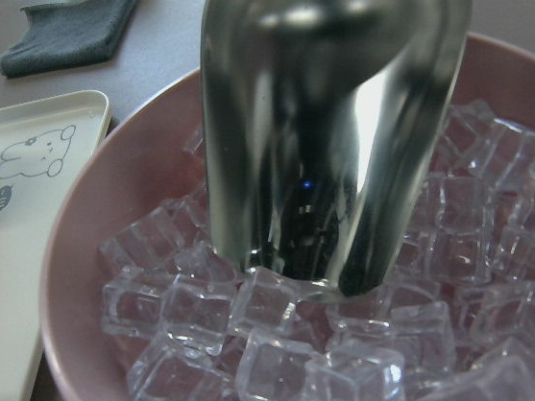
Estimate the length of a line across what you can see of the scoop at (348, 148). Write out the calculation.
Real size ≈ 8.5 cm
Edges: (206, 148), (432, 148)
Size in pixels = 432 − 206 = 226 px
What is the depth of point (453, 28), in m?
0.151
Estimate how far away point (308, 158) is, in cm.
15.4
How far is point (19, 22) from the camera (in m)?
0.540
